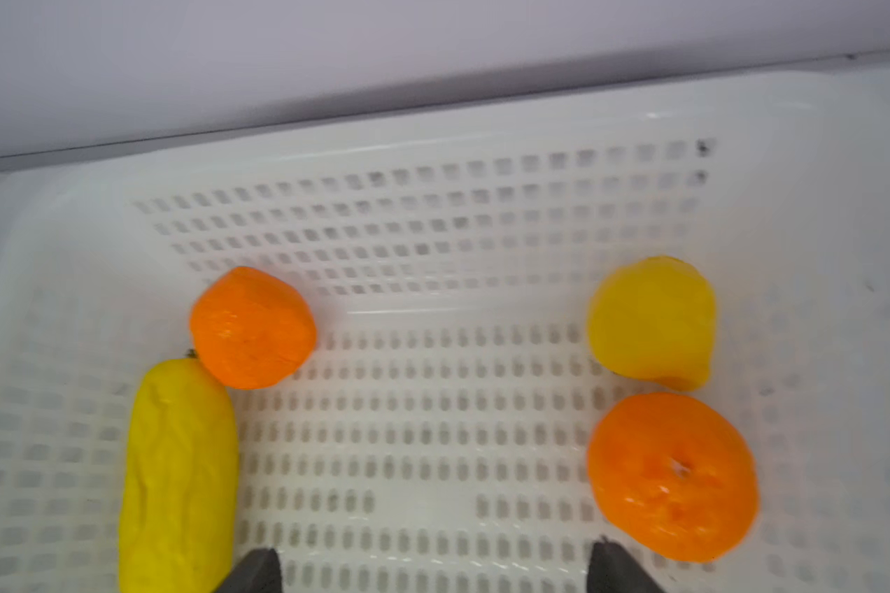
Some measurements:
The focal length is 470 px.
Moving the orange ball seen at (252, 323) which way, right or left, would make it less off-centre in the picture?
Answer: Right.
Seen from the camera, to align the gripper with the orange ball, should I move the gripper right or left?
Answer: Left.
